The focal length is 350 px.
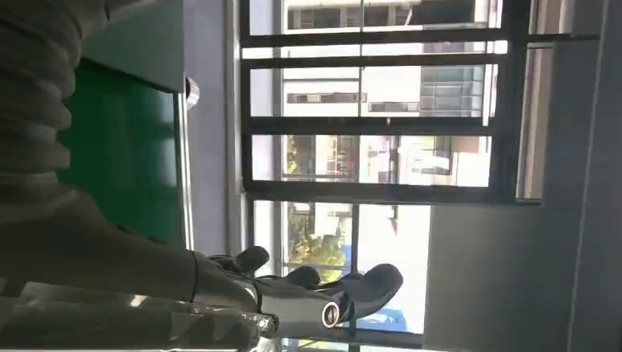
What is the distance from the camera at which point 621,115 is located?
6.594 ft

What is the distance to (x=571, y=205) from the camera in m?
2.215

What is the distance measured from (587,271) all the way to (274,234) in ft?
6.922

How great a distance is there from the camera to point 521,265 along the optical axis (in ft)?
7.618

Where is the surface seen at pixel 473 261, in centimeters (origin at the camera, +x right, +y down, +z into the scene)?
(112.3, 59.4, 239.0)

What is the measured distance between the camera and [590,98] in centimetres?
214.2

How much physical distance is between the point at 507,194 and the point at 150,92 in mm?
2340

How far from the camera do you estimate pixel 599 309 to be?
6.932 ft

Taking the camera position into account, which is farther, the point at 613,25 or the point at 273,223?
the point at 273,223

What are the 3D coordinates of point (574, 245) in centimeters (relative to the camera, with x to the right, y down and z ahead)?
(170.5, 45.2, 223.6)

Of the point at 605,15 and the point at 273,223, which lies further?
the point at 273,223

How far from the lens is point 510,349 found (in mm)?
2367

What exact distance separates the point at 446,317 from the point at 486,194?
90.9 centimetres

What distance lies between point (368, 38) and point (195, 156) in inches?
56.95

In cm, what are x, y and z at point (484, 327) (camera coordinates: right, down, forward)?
(121.2, 106.0, 239.6)

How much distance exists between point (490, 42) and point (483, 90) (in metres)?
0.307

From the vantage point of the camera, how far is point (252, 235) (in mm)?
2780

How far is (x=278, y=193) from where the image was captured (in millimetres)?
2656

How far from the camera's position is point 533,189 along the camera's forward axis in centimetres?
228.9

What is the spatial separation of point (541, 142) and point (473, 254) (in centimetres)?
85.4
